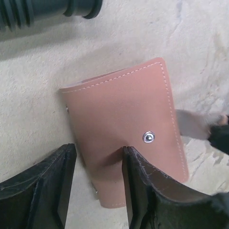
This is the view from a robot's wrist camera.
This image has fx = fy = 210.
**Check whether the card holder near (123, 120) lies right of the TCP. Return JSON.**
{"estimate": true}

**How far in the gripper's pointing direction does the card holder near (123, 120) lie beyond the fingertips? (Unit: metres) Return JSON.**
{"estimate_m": 0.013}

